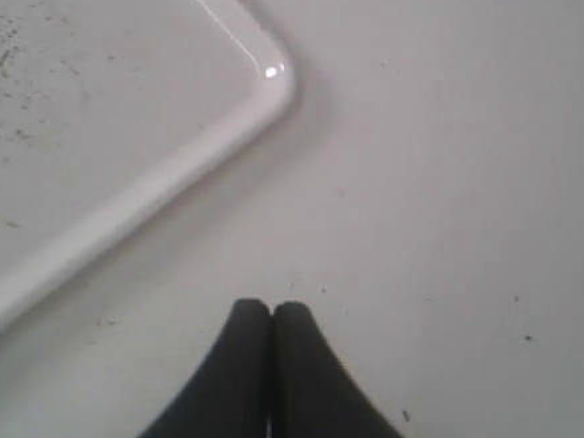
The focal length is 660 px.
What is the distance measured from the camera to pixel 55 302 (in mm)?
269

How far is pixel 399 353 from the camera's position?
309mm

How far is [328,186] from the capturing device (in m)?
0.324

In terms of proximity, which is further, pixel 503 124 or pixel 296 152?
pixel 503 124

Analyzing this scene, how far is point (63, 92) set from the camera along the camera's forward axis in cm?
29.6

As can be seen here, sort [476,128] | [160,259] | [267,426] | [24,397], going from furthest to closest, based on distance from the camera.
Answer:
1. [476,128]
2. [160,259]
3. [24,397]
4. [267,426]

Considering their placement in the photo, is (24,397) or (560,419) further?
(560,419)

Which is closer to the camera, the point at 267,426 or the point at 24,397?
the point at 267,426

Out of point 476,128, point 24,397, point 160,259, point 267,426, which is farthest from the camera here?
point 476,128

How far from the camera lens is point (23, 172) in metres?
0.280

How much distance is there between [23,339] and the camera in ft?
0.858

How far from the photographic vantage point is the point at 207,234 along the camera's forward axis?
0.976ft

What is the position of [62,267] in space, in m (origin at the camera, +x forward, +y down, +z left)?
(0.270, 0.020, 0.095)

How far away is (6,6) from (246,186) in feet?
0.459

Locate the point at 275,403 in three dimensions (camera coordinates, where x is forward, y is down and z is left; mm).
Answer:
(101, 28, 3)

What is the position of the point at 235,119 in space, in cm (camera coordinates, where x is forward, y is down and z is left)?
(31.6, -4.8, 2.8)

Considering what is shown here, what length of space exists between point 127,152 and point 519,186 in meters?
0.208

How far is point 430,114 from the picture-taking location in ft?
1.170

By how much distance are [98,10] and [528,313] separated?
0.260 meters

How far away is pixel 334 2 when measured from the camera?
1.183 feet

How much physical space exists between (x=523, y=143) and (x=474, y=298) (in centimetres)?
9.8

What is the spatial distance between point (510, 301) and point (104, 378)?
0.197m
